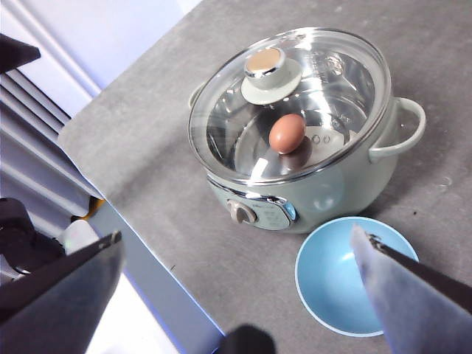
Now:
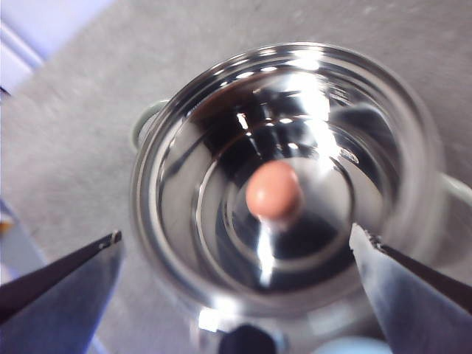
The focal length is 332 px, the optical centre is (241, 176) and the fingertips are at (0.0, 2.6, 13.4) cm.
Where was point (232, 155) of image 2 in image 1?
[262, 120]
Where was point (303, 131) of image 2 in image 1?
[308, 101]
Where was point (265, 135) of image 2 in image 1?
[284, 106]
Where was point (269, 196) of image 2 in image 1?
[284, 135]
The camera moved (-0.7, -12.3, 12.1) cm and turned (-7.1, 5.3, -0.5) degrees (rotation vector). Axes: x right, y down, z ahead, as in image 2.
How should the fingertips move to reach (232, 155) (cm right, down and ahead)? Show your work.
Same point in image 1: (262, 120)
Lens distortion: small
With the camera's turn undone = (262, 120) rotated by (7.1, -5.3, 0.5) degrees = (232, 77)
Parallax in y = 77 - 155 = -78 px
Pixels from centre = 77 - 176 = -99 px
Depth = (focal length × move down - pixels from centre × move ahead) / parallax = (332 × (-12.3) - (-99) × 12.1) / (-78) = (-4083.6 - (-1197.9)) / (-78) = -2885.7 / (-78) = 37.0 cm
Right of the camera = (x - centre x) × depth / focal length = (232 - 241) × 37.0 / 332 = -1.0 cm
Down from the camera = (y - centre y) × depth / focal length = (155 - 176) × 37.0 / 332 = -2.3 cm
Offset = (right, down, depth) - fingertips = (-1.0, -2.3, 37.0) - (0.0, 2.6, 13.4) = (-1.0, -4.9, 23.6) cm
Is that point where the fingertips would close? no
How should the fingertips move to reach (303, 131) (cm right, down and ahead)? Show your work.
Same point in image 1: (308, 101)
Lens distortion: small
With the camera's turn undone = (308, 101) rotated by (7.1, -5.3, 0.5) degrees = (279, 58)
Parallax in y = 58 - 131 = -73 px
Pixels from centre = 58 - 176 = -118 px
Depth = (focal length × move down - pixels from centre × move ahead) / parallax = (332 × (-12.3) - (-118) × 12.1) / (-73) = (-4083.6 - (-1427.8)) / (-73) = -2655.8 / (-73) = 36.4 cm
Right of the camera = (x - centre x) × depth / focal length = (303 - 241) × 36.4 / 332 = 6.8 cm
Down from the camera = (y - centre y) × depth / focal length = (131 - 176) × 36.4 / 332 = -4.9 cm
Offset = (right, down, depth) - fingertips = (6.8, -4.9, 36.4) - (0.0, 2.6, 13.4) = (6.8, -7.5, 23.0) cm
Is that point where the fingertips would close? no
